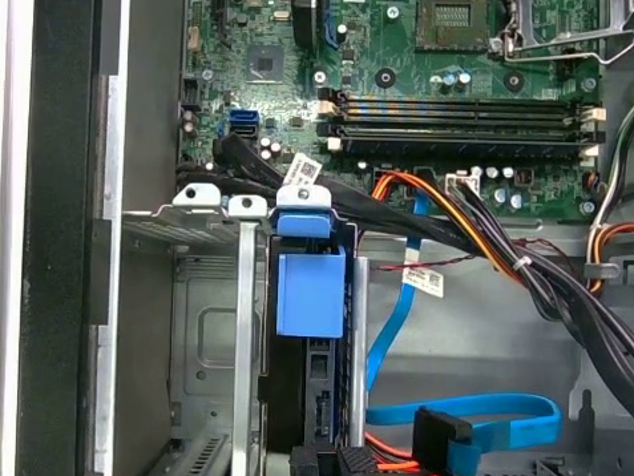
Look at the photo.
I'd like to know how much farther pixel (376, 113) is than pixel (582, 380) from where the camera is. about 45 mm
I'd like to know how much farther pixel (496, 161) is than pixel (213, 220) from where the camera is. about 116 mm
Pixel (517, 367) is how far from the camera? about 323 mm
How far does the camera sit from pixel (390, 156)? about 310 mm
